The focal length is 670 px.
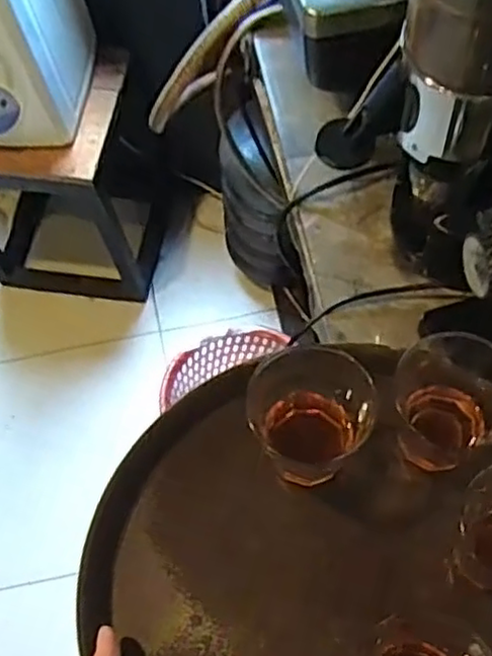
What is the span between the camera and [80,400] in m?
1.751

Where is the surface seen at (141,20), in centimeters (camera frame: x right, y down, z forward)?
(-21.2, -61.8, 167.2)

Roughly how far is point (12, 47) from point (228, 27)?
0.588 m

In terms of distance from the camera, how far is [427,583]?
42.4 cm

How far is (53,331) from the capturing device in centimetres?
192.4

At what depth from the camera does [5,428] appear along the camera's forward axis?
168.5cm

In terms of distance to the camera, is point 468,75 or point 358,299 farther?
point 358,299

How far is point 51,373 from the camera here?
1.811 meters

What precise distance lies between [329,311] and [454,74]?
0.253 meters

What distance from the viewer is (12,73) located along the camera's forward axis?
146.8cm

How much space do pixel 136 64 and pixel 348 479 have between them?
57.91 inches

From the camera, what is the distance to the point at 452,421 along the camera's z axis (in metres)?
0.452

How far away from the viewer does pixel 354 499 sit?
1.449ft

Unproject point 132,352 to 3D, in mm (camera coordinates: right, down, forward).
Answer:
(-293, 85, 1823)

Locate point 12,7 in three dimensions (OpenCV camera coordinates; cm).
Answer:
(-38.0, -50.2, 133.5)

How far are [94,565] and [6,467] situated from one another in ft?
4.439

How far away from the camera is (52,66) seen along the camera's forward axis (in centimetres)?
147.0

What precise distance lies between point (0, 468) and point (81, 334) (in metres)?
0.444

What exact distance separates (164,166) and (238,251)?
14.17 inches
